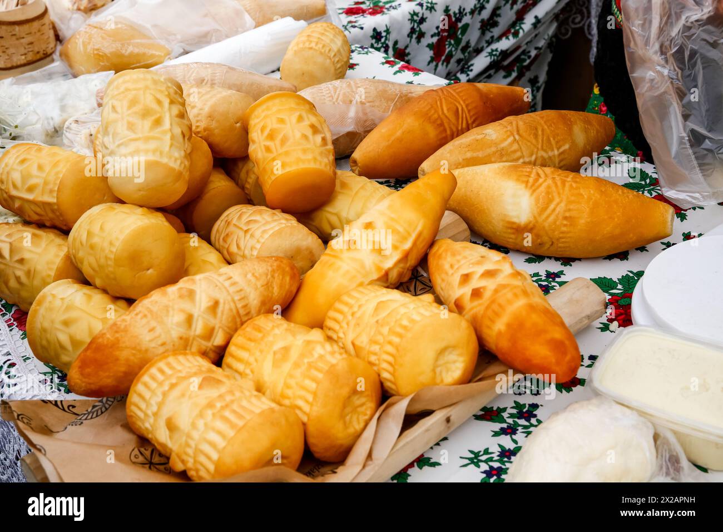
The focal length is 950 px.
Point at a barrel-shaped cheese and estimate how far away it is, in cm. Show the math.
Position in the image: (209, 419)
Edges: (132, 387), (301, 455)
Span in pixels = sqrt((301 - 132)**2 + (455 - 387)**2) = 182 px
Real span ~ 10.7 cm
Depth = focal length * real span / span in pixels = 950 * 10.7 / 182 = 55.9 cm
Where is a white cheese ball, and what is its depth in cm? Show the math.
Position in the image: (588, 446)
Edges: (517, 456), (651, 437)
Span in pixels = sqrt((651 - 517)**2 + (456 - 437)**2) = 135 px
Real span ~ 8.0 cm
Depth = focal length * real span / span in pixels = 950 * 8.0 / 135 = 56.3 cm
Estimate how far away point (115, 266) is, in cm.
64.9
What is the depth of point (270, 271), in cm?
65.8
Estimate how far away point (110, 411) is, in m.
0.622
